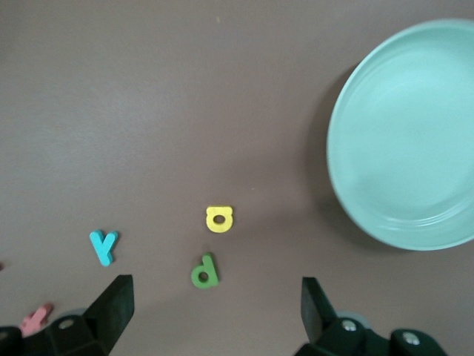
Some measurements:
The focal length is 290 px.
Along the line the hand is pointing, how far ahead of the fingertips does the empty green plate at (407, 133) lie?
114 mm
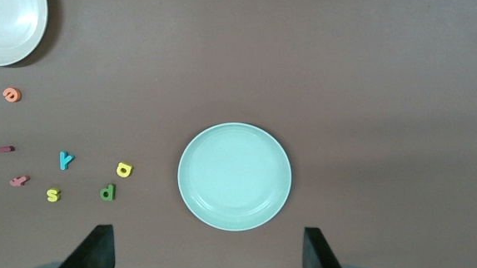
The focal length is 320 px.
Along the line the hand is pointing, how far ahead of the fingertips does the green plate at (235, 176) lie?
412 mm
